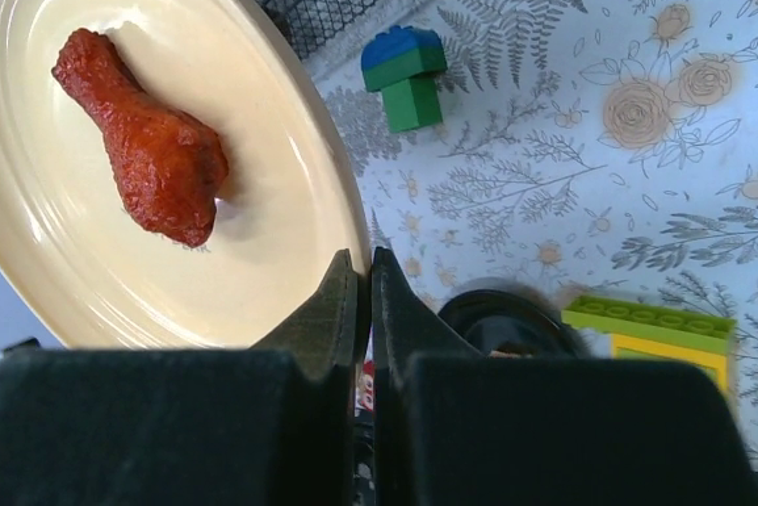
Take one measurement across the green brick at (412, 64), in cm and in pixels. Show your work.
Actual size ≈ 6.9 cm
Opposite edges: (364, 79), (445, 55)
Size in the image = √((445 − 364)² + (79 − 55)²) = 84 px
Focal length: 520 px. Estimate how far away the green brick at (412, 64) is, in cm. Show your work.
Depth = focal length × actual size / size in the image = 520 × 6.9 / 84 = 42.7 cm
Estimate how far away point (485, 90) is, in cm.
39.3
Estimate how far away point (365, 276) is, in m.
0.122
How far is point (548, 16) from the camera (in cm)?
34.8
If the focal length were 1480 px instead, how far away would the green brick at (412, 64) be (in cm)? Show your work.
Depth = focal length × actual size / size in the image = 1480 × 6.9 / 84 = 121.6 cm
